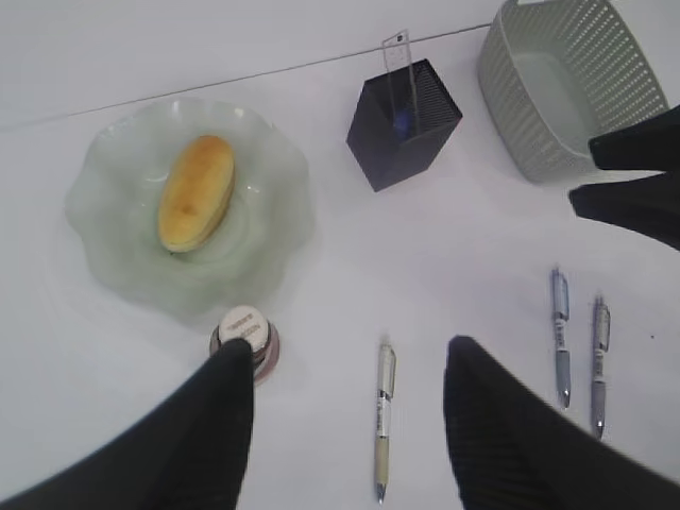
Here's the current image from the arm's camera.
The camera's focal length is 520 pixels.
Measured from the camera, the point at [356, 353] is 20 in away.
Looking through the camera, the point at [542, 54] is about 26 in away.
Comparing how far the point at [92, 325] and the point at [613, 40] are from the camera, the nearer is the point at [92, 325].
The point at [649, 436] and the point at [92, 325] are 22 in apart.
